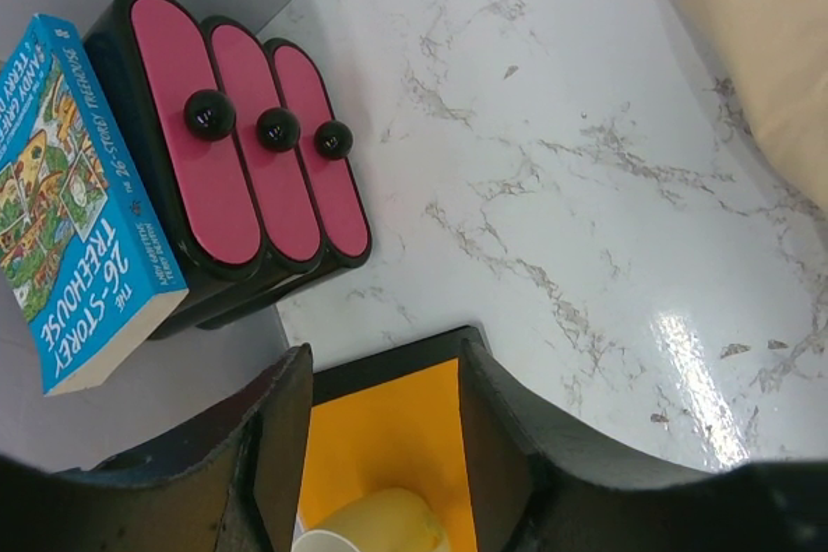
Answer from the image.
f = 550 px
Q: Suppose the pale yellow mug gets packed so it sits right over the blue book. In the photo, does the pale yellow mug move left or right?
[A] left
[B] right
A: [A] left
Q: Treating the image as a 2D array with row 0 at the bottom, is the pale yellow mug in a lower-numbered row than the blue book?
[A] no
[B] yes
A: [B] yes
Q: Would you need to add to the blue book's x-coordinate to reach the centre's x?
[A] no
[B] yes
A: [B] yes
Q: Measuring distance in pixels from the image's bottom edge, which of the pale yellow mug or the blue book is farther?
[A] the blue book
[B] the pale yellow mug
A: [A] the blue book
